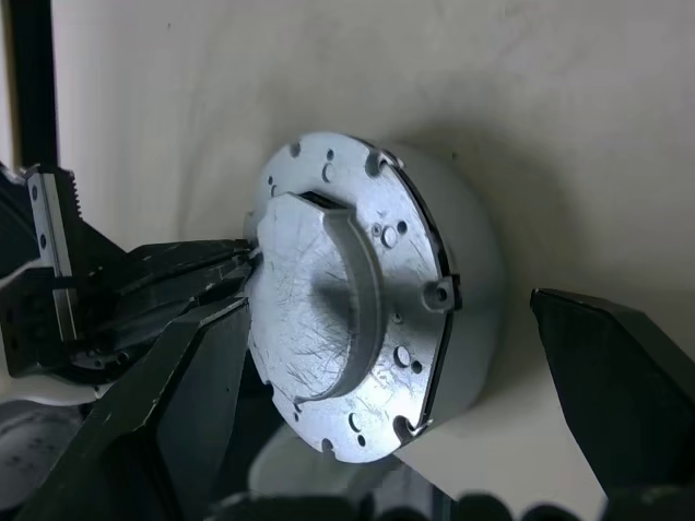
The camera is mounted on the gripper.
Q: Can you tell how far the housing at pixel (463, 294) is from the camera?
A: approximately 9.9 cm
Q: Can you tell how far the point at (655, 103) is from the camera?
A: approximately 9.4 cm
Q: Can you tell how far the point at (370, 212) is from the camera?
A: approximately 10.8 cm
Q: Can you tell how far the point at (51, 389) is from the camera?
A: approximately 15.6 cm
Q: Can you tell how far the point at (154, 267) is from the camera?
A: approximately 14.5 cm
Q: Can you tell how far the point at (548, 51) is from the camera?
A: approximately 10.7 cm
